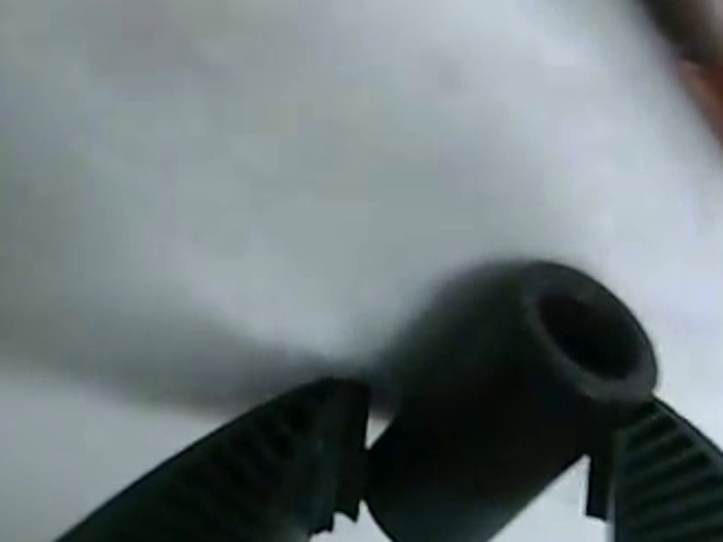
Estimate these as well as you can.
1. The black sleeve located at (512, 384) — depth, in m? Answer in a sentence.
Relative to the camera, the black sleeve located at (512, 384) sits at a depth of 0.120 metres.
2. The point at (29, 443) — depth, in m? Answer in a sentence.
Relative to the camera, the point at (29, 443) sits at a depth of 0.147 metres.
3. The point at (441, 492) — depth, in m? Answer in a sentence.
Relative to the camera, the point at (441, 492) sits at a depth of 0.131 metres.
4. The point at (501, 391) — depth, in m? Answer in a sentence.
Relative to the camera, the point at (501, 391) sits at a depth of 0.121 metres.
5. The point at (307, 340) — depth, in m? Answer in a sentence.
Relative to the camera, the point at (307, 340) sits at a depth of 0.139 metres.
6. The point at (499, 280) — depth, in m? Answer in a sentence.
Relative to the camera, the point at (499, 280) sits at a depth of 0.134 metres.
